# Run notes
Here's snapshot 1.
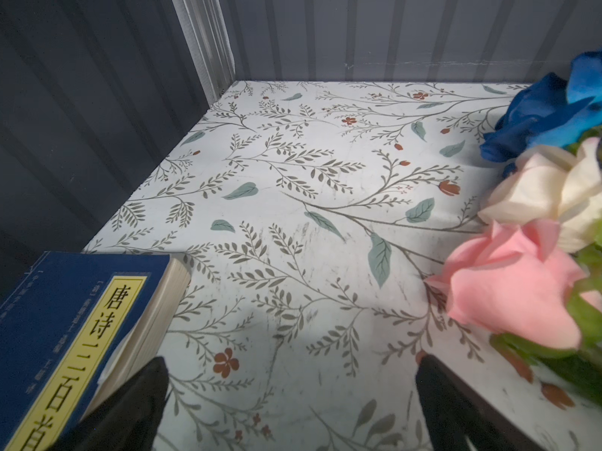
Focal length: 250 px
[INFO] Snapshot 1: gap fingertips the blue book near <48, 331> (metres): 0.159
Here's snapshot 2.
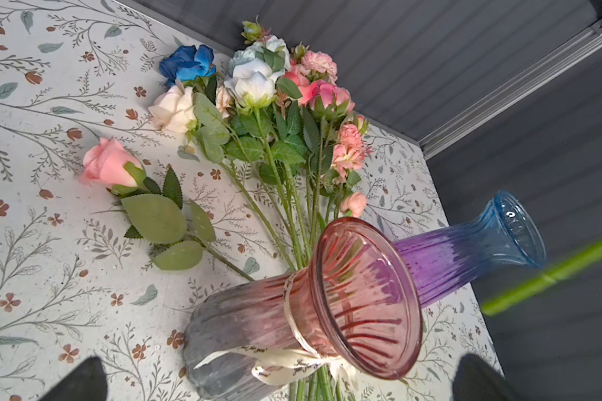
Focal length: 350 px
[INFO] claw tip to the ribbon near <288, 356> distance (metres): 0.167
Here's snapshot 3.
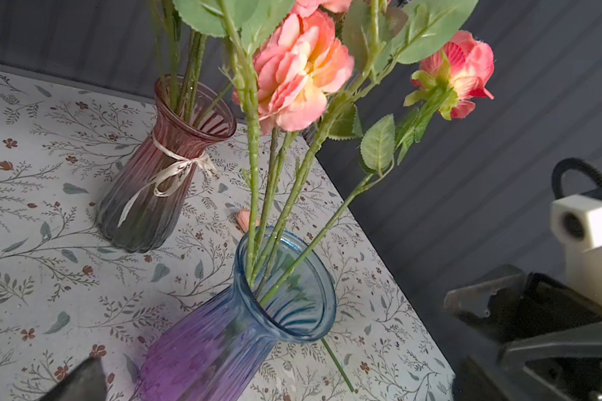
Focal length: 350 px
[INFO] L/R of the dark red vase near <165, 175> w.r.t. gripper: left
